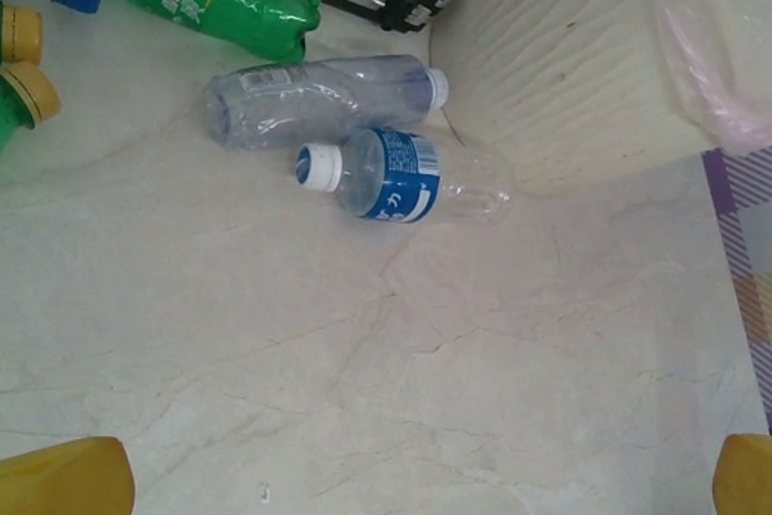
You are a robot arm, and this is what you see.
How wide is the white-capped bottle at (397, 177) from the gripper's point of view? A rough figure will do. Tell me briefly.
From the image, the width of the white-capped bottle at (397, 177) is estimated at 6 cm.

